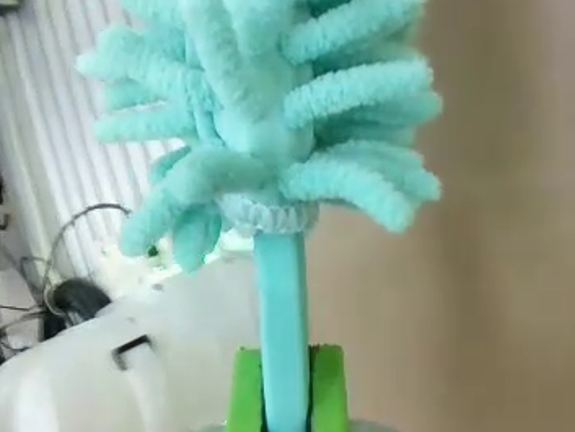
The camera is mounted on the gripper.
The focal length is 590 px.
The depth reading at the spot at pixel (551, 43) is 0.231 m.
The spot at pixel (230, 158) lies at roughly 0.099 m from the camera.
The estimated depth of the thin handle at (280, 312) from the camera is 0.113 m.
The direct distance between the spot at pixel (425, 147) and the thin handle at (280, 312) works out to 0.182 m.
